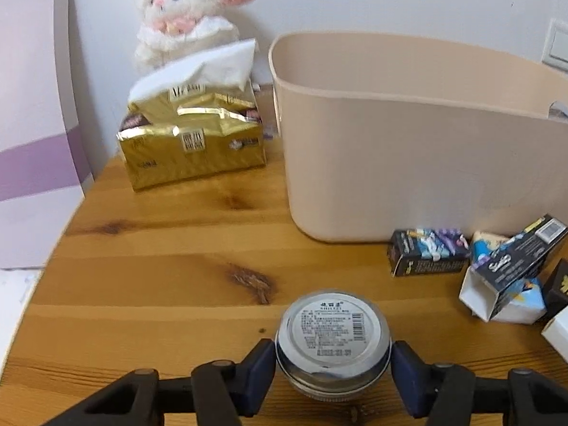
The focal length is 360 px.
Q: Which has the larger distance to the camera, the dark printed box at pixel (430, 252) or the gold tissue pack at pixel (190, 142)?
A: gold tissue pack
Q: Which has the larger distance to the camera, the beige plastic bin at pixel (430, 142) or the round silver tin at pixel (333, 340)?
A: beige plastic bin
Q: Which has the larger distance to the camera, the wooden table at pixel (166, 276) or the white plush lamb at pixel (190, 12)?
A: white plush lamb
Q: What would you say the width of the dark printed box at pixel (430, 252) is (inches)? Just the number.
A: 1.2
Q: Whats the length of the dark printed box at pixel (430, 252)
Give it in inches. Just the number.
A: 2.3
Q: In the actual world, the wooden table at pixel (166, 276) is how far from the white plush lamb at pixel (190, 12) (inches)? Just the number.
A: 12.6
